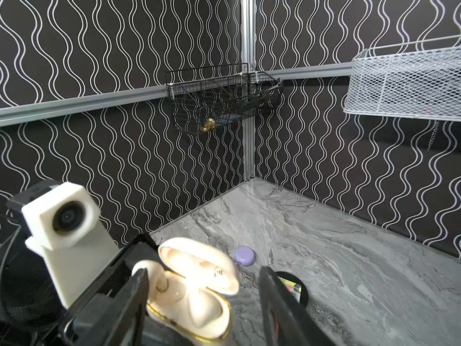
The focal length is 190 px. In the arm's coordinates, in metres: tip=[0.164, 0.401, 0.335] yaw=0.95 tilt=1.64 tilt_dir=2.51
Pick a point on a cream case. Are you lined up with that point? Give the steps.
Cream case: pixel (187, 304)
Going straight down, the gripper lands at: (208, 298)
Gap right in the picture ≈ -0.011 m
Gap up in the picture ≈ -0.002 m
Picture right, in the arm's axes = (cos(yaw), sin(yaw)) = (cos(0.95), sin(0.95)) = (0.582, 0.813)
Picture up, in the arm's axes = (-sin(yaw), cos(yaw)) = (-0.813, 0.582)
Move = gap right * picture right + gap up * picture up = -0.011 * (0.582, 0.813) + (-0.002) * (-0.813, 0.582) = (-0.005, -0.010) m
Target = tip + move = (0.164, 0.401) + (-0.005, -0.010) = (0.159, 0.391) m
Length of the move = sqrt((-0.005)^2 + (-0.010)^2) = 0.011 m
Lined up (within 0.02 m)? 0.011 < 0.02, so yes
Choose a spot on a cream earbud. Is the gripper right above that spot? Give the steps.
Cream earbud: pixel (156, 272)
Going straight down, the gripper lands at: (208, 298)
Gap right in the picture ≈ -0.027 m
Gap up in the picture ≈ 0.007 m
Picture right, in the arm's axes = (cos(yaw), sin(yaw)) = (cos(0.95), sin(0.95)) = (0.582, 0.813)
Picture up, in the arm's axes = (-sin(yaw), cos(yaw)) = (-0.813, 0.582)
Move = gap right * picture right + gap up * picture up = -0.027 * (0.582, 0.813) + 0.007 * (-0.813, 0.582) = (-0.021, -0.018) m
Target = tip + move = (0.164, 0.401) + (-0.021, -0.018) = (0.143, 0.383) m
Length of the move = sqrt((-0.021)^2 + (-0.018)^2) = 0.028 m
Lined up (within 0.02 m)? 0.028 >= 0.02, so no
